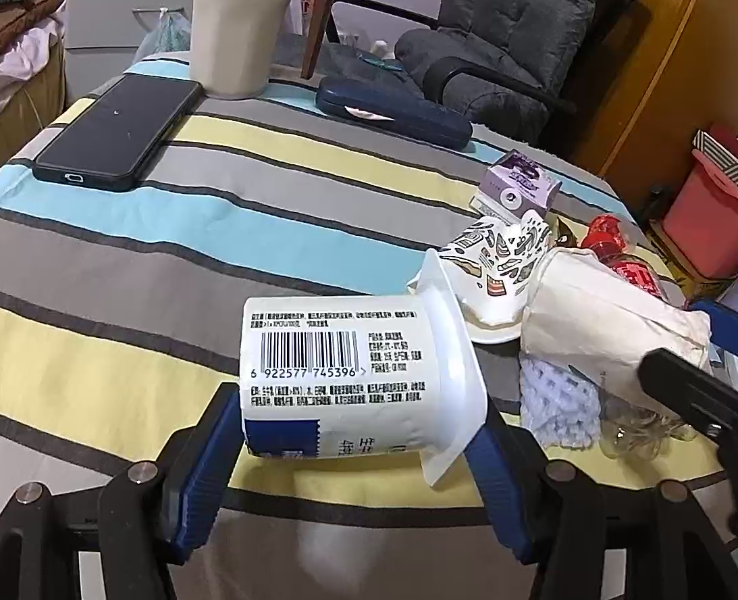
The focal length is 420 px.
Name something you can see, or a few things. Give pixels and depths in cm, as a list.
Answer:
- striped tabletop (101, 280): 15.2 cm

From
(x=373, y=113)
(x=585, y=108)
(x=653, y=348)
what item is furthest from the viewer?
(x=585, y=108)

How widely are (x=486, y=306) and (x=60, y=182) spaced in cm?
24.2

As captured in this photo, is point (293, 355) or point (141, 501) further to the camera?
point (293, 355)

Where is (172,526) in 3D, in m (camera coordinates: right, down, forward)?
(-0.036, 0.043, 0.063)

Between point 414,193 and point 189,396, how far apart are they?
8.07 inches

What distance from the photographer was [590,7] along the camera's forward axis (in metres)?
0.406

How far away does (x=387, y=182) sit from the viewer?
0.279 m

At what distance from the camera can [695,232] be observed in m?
0.666

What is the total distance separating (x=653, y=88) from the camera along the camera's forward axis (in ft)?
1.718

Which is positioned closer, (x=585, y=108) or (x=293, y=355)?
(x=293, y=355)

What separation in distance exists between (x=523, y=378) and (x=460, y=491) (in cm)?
6.3

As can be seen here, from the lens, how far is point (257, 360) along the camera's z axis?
0.100 meters

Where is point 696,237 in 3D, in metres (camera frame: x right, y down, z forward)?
(0.692, -0.120, 0.666)

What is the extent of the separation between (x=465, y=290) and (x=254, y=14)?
0.256 meters

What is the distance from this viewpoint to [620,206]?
43.4 centimetres

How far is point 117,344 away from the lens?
0.449ft

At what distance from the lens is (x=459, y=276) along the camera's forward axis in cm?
19.8
